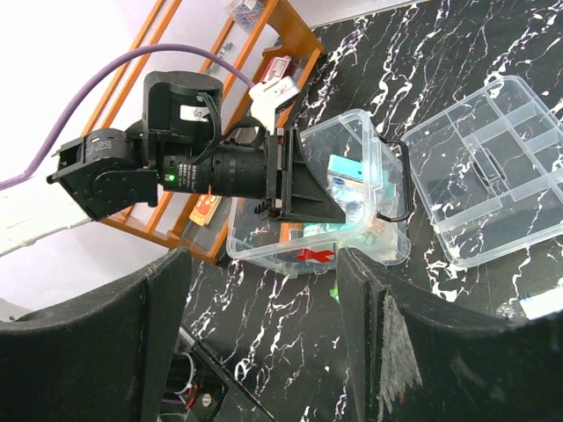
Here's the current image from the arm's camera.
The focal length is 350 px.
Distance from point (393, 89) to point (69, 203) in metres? 0.484
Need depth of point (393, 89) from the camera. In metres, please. 0.554
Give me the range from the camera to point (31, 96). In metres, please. 0.619
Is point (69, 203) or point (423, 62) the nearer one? point (69, 203)
